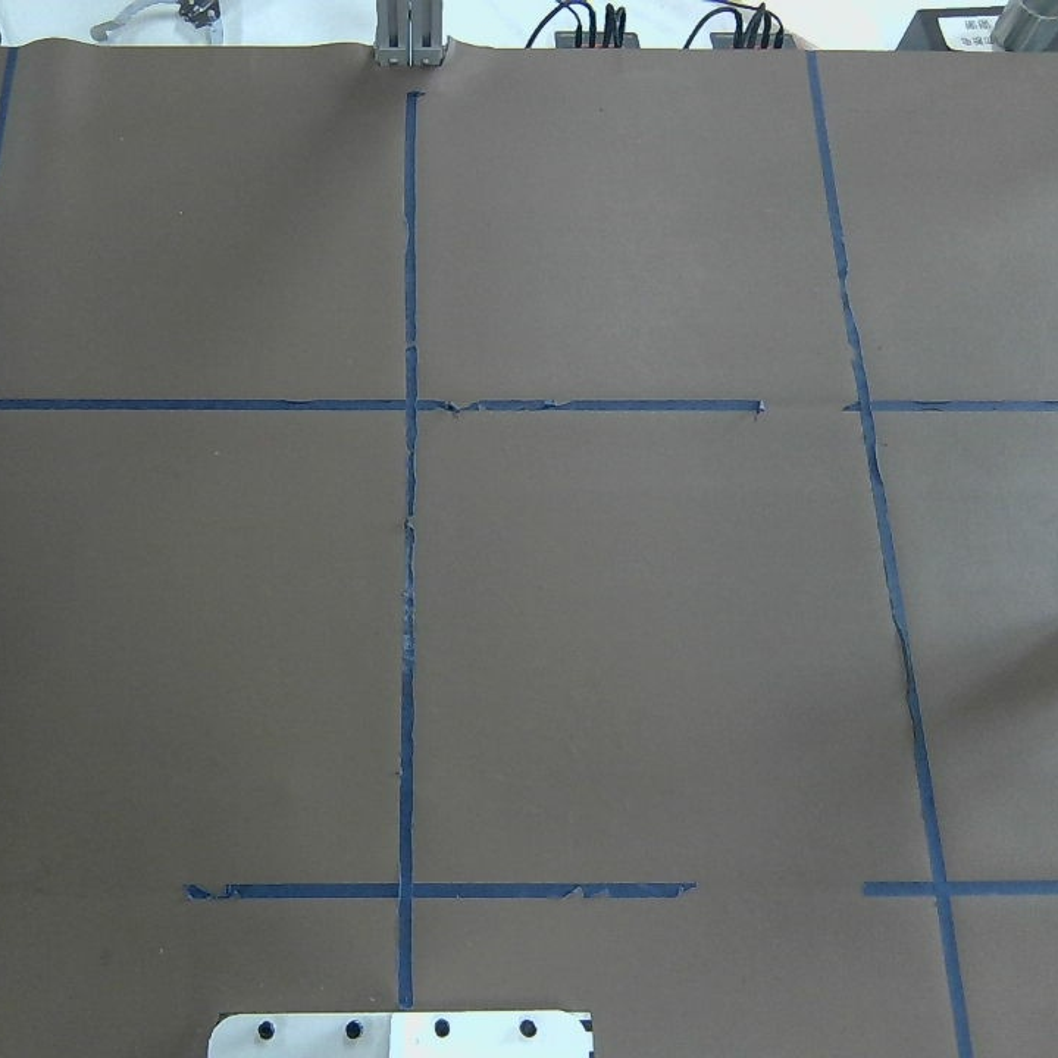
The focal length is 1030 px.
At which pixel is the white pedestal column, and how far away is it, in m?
(322, 1033), 0.708 m
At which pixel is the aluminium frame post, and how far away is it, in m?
(407, 33), 0.991 m
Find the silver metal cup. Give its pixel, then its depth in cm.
(1023, 25), 107.4 cm
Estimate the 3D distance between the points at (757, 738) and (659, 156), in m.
0.56
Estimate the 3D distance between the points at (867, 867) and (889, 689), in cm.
14.1
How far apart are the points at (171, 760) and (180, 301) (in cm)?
41.2
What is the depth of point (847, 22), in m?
1.17
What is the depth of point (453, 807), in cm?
77.9
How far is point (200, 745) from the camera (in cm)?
79.3
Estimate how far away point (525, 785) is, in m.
0.79
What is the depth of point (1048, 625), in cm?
82.8
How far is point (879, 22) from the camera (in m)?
1.19
